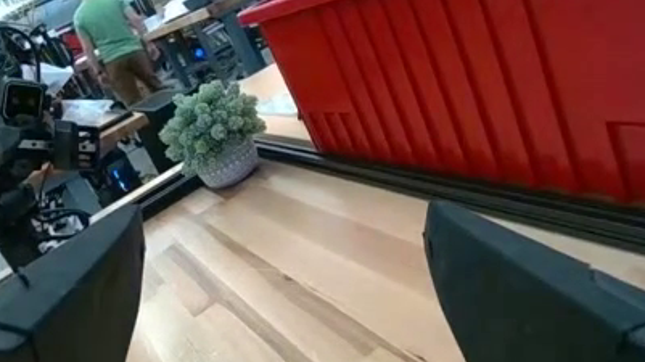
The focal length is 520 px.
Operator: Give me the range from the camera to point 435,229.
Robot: 11.1 centimeters.
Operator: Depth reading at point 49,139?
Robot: 57.2 centimeters.
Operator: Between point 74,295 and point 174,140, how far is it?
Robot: 68.0 centimeters.
